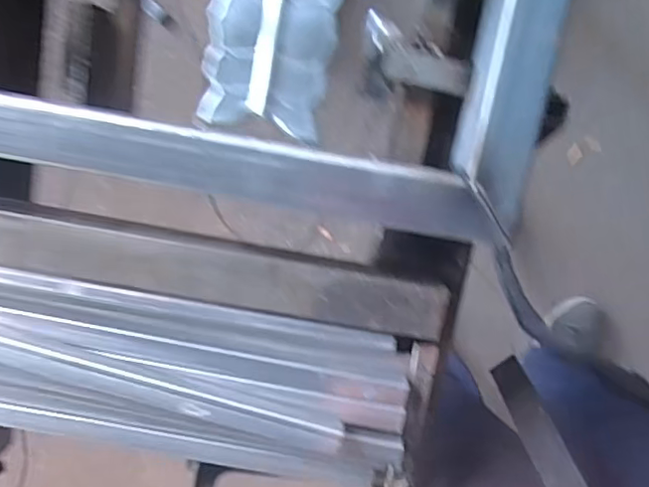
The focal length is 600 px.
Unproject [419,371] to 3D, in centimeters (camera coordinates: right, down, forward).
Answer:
(7.6, 10.1, 47.2)

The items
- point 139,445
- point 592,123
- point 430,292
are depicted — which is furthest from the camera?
point 592,123

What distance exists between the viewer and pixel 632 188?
51.46 inches

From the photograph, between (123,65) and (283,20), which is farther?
(123,65)

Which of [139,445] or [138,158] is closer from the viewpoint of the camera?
[138,158]

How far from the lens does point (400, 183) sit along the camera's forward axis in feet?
1.234

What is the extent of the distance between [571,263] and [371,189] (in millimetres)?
1104

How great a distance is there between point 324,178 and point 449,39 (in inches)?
5.58

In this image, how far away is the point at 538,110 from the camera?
1.206ft

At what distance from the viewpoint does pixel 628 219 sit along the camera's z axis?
4.336 ft

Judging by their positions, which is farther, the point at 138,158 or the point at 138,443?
the point at 138,443

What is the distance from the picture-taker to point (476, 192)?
0.378 metres

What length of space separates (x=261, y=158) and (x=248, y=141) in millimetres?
25

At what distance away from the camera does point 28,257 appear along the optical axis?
1.460 feet

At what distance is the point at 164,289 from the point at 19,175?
0.599 ft

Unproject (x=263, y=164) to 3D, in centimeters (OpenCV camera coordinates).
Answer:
(-3.8, -5.0, 37.8)

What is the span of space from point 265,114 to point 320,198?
0.067 metres

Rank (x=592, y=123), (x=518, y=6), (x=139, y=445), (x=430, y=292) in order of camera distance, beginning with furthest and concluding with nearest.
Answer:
(x=592, y=123) > (x=139, y=445) > (x=430, y=292) > (x=518, y=6)

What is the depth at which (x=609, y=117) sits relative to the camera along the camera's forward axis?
4.339 feet

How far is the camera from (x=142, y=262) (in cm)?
43.9

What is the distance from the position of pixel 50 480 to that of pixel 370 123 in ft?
4.640

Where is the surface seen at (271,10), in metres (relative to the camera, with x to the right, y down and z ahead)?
(-0.034, -0.150, 0.383)

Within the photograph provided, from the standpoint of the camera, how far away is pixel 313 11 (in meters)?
0.384
